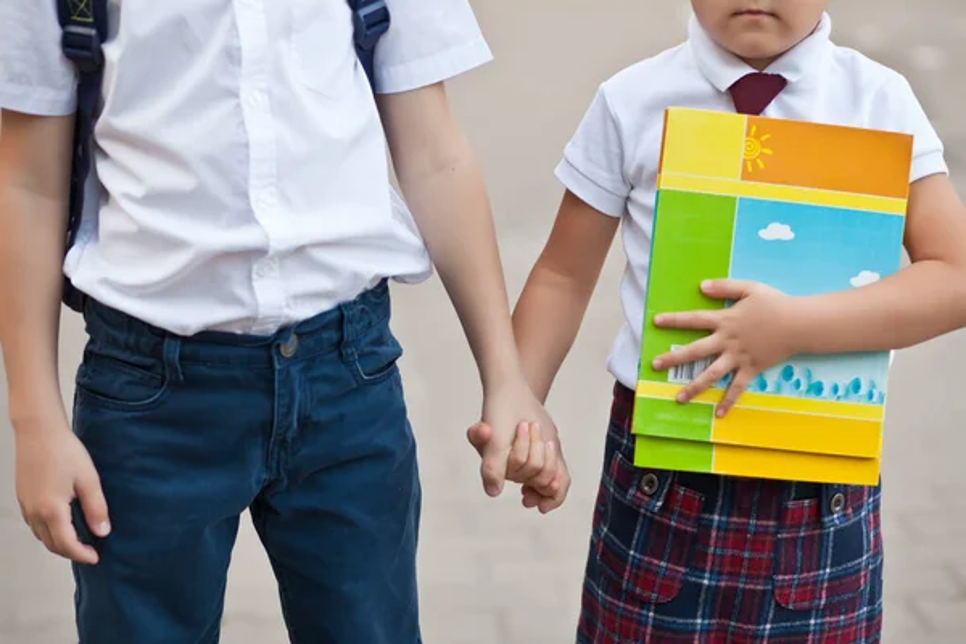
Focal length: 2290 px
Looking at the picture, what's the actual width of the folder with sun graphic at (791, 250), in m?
0.21
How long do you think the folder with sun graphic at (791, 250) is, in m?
0.30
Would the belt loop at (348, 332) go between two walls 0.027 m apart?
yes
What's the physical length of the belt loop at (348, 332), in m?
0.05
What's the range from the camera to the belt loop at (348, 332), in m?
1.94
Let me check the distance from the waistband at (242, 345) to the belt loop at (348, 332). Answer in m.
0.10
